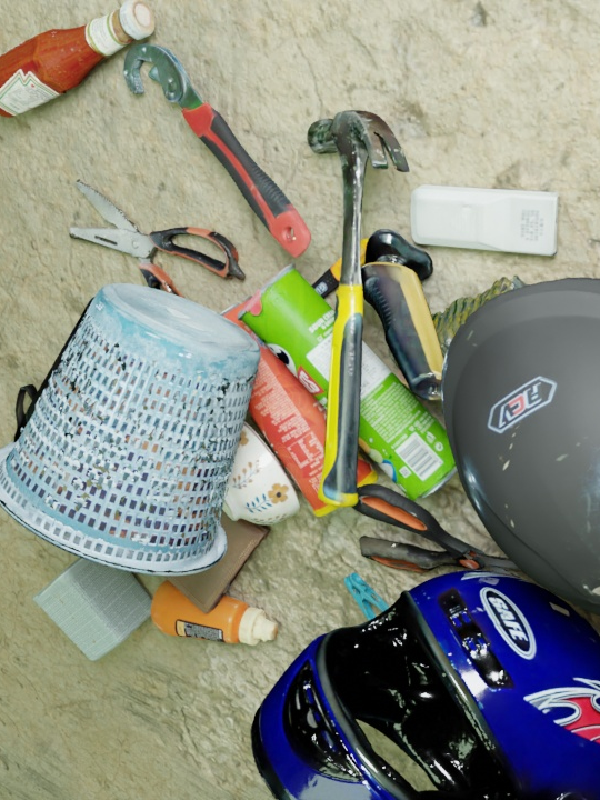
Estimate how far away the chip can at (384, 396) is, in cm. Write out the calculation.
Edges: (258, 290), (448, 481)
Real span parallel to the image plane ≈ 24.3 cm
Apparent span = √((448 - 258)² + (481 - 290)²) = 269 px
Focal length ≈ 1020 px
Depth = focal length × real span / apparent span = 1020 × 24.3 / 269 = 92.1 cm
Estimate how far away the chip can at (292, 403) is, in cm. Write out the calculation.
Edges: (231, 309), (361, 485)
Real span parallel to the image plane ≈ 21.0 cm
Apparent span = √((361 - 231)² + (485 - 309)²) = 219 px
Depth = focal length × real span / apparent span = 1020 × 21.0 / 219 = 97.8 cm
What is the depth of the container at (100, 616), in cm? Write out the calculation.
Edges: (65, 570), (127, 638)
Real span parallel to the image plane ≈ 11.3 cm
Apparent span = √((127 - 65)² + (638 - 570)²) = 92 px
Depth = focal length × real span / apparent span = 1020 × 11.3 / 92 = 125.3 cm
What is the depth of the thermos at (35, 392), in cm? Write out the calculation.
Edges: (89, 301), (13, 438)
Real span parallel to the image plane ≈ 17.4 cm
Apparent span = √((89 - 13)² + (438 - 301)²) = 157 px
Depth = focal length × real span / apparent span = 1020 × 17.4 / 157 = 113.0 cm
